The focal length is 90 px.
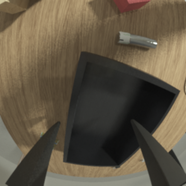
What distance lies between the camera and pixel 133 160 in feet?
1.027

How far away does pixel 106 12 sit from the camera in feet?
0.361

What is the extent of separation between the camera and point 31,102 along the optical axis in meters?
0.177

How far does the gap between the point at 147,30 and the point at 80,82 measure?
0.483 feet

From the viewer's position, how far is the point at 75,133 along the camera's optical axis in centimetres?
21.1

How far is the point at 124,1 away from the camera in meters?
0.080

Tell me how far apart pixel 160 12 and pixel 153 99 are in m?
0.173

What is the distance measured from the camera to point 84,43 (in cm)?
13.3

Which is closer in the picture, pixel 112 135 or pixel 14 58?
pixel 14 58

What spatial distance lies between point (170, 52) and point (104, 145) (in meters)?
0.281

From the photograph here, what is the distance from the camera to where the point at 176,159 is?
3.804ft

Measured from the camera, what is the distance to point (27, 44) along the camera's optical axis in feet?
0.415

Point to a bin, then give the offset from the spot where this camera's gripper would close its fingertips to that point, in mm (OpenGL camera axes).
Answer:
(112, 110), offset (34, 9, -47)

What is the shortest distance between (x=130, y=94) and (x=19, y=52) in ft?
0.750

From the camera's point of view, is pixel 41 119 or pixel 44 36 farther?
pixel 41 119

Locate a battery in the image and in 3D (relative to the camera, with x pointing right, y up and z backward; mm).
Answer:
[136, 40], at (63, 77, -114)

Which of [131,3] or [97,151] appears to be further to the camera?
[97,151]

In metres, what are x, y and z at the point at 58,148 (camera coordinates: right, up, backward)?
(-0.109, -0.177, -0.251)

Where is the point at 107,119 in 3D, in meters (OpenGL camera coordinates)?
(0.030, -0.057, -0.194)
